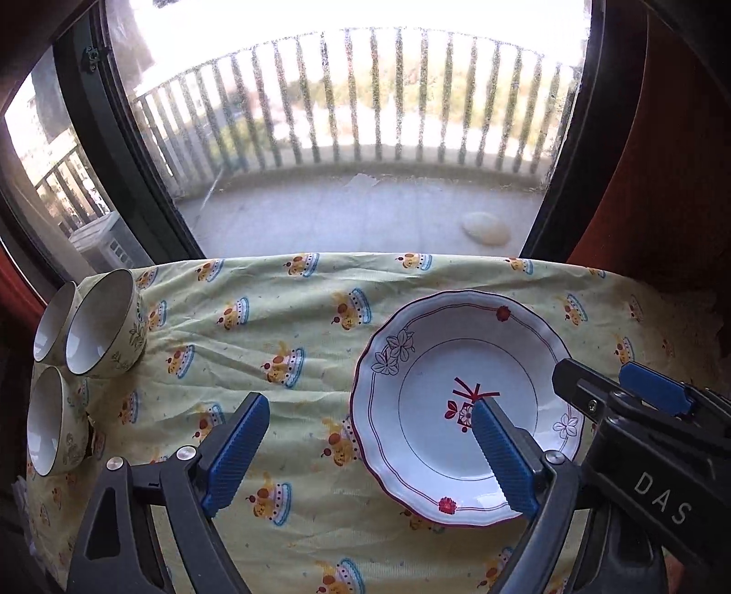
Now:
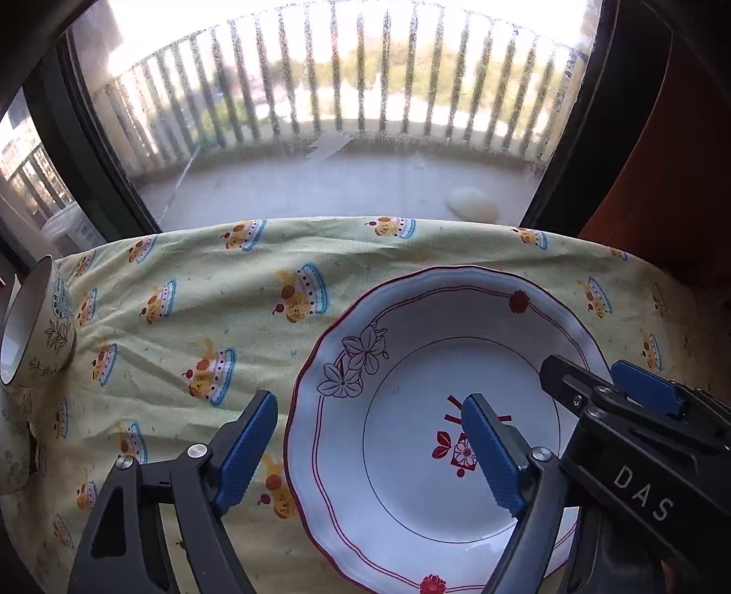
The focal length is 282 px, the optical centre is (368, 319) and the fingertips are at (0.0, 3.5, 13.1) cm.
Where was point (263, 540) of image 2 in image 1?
[323, 484]
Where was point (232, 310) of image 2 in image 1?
[299, 320]
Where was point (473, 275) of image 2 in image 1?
[472, 296]
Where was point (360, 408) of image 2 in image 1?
[397, 383]
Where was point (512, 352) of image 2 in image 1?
[500, 349]
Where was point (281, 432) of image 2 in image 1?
[341, 401]
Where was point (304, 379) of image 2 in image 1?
[363, 362]
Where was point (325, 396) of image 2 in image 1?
[376, 373]
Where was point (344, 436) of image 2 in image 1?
[387, 401]
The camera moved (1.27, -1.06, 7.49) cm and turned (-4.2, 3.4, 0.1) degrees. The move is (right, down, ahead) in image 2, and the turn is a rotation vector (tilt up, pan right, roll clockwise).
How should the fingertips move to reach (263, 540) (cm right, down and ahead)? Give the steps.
Match in image 1: (323, 484)
Lens distortion: too large to triangulate
Depth ≈ 10.7 cm
Right of the camera ≈ -5.5 cm
Down from the camera ≈ 11.7 cm
Offset = (right, down, depth) - fingertips = (-5.5, 11.7, 10.7) - (0.0, 3.5, 13.1) = (-5.5, 8.2, -2.4) cm
Between the fingers? no
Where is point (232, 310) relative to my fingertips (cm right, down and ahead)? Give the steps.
Match in image 1: (299, 320)
Lens distortion: too large to triangulate
Depth ≈ 16.9 cm
Right of the camera ≈ -8.9 cm
Down from the camera ≈ -0.6 cm
Offset = (right, down, depth) - fingertips = (-8.9, -0.6, 16.9) - (0.0, 3.5, 13.1) = (-8.9, -4.1, 3.8) cm
Between the fingers? no
